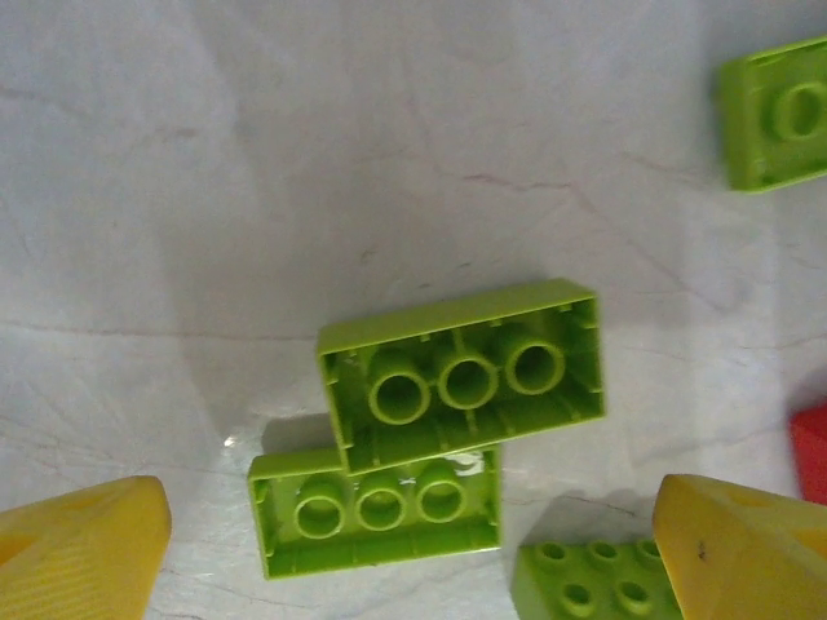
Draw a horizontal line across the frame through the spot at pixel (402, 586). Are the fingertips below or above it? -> Above
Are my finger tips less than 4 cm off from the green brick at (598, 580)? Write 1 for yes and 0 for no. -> 0
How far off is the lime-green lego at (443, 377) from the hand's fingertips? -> About 3.2 cm
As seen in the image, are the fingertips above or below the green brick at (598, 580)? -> Above
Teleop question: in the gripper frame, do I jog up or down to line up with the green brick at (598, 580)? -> Down
